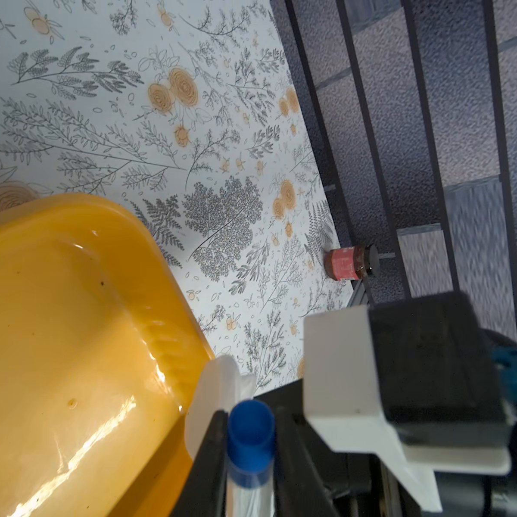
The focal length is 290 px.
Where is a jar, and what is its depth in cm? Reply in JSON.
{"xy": [353, 263], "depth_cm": 50.6}
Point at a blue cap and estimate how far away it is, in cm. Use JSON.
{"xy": [252, 417], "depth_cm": 8.2}
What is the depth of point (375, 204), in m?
0.601
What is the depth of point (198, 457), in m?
0.072
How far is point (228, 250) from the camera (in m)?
0.354
